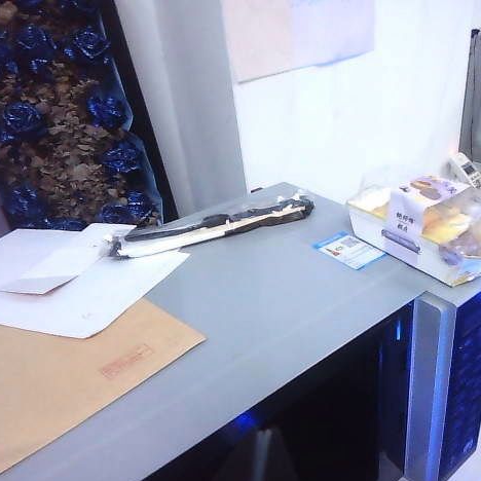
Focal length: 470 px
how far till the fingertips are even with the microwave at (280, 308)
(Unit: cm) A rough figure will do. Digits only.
24
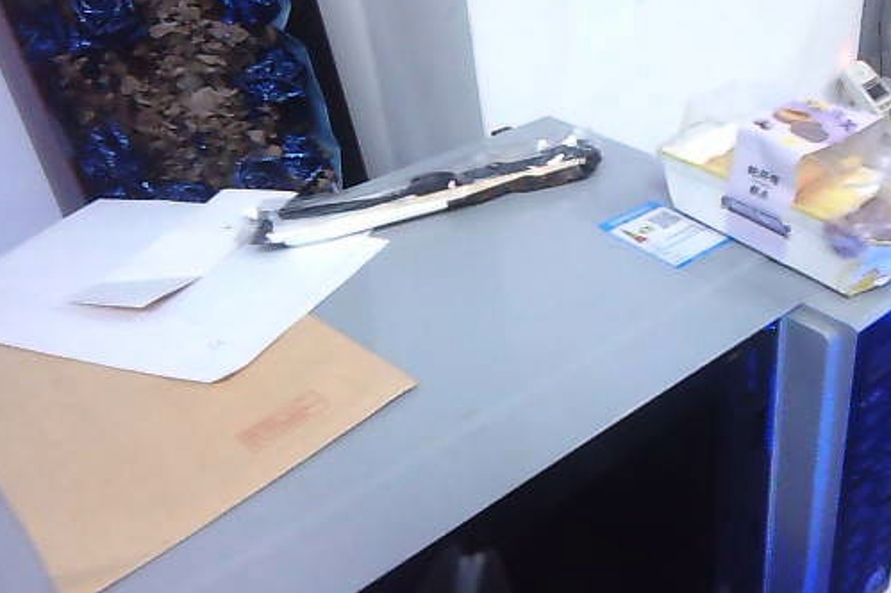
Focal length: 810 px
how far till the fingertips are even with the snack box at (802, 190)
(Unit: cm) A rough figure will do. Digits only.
29
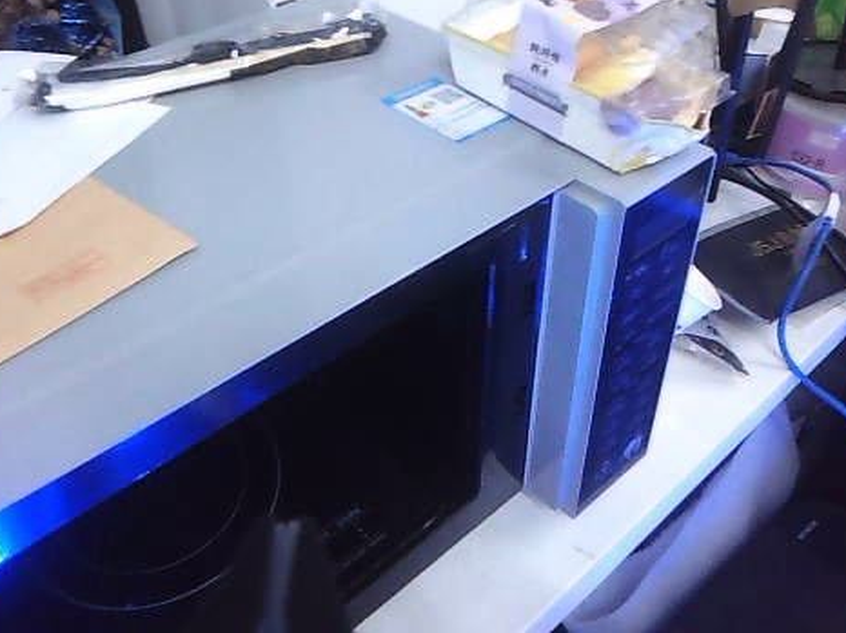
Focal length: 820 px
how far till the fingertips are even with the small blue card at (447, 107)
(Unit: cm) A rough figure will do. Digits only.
37
